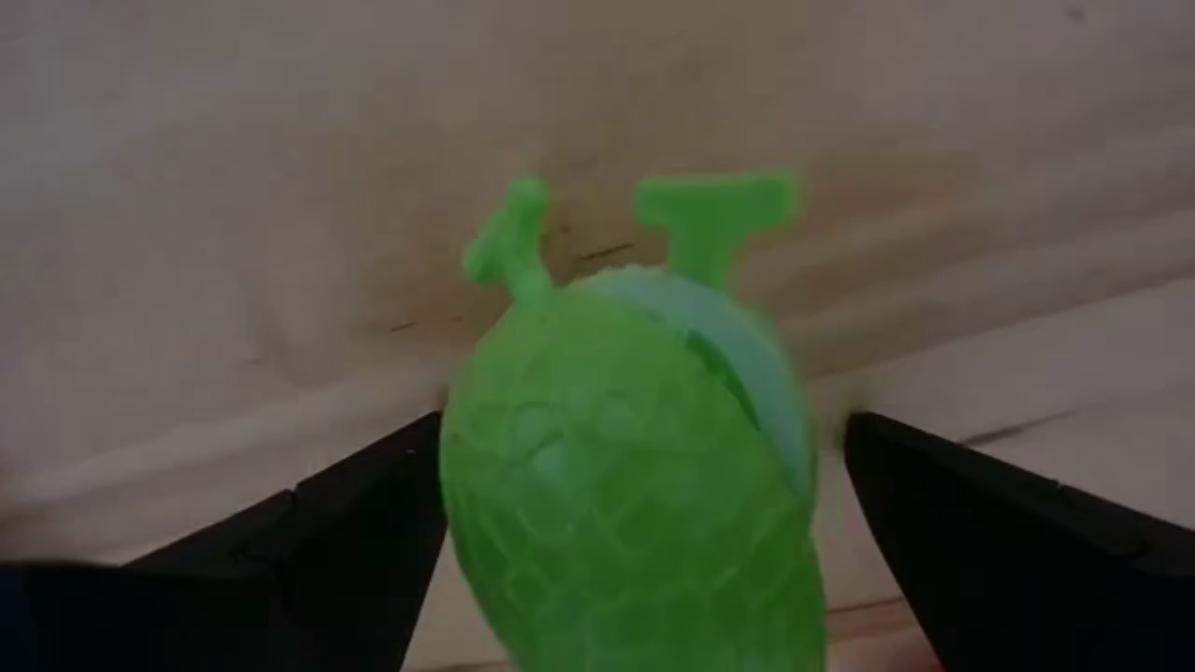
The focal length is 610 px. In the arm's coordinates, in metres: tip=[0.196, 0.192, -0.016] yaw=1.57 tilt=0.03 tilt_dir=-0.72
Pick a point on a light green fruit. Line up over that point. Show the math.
Light green fruit: at (628, 456)
Spot straight below the gripper: (657, 447)
Offset right in the image ~ -0.006 m
Offset up in the image ~ 0.020 m
Image right, in the arm's axes = (cos(yaw), sin(yaw)) = (cos(1.57), sin(1.57)) = (0.001, 1.000)
Image up, in the arm's axes = (-sin(yaw), cos(yaw)) = (-1.000, 0.001)
Move = offset right * image right + offset up * image up = -0.006 * (0.001, 1.000) + 0.020 * (-1.000, 0.001) = (-0.020, -0.006) m
Goal = tip + move = (0.196, 0.192) + (-0.020, -0.006) = (0.176, 0.186) m
Distance to move = sqrt((-0.020)**2 + (-0.006)**2) = 0.021 m
Lined up to begin with (within 0.02 m)? 0.021 >= 0.02, so no
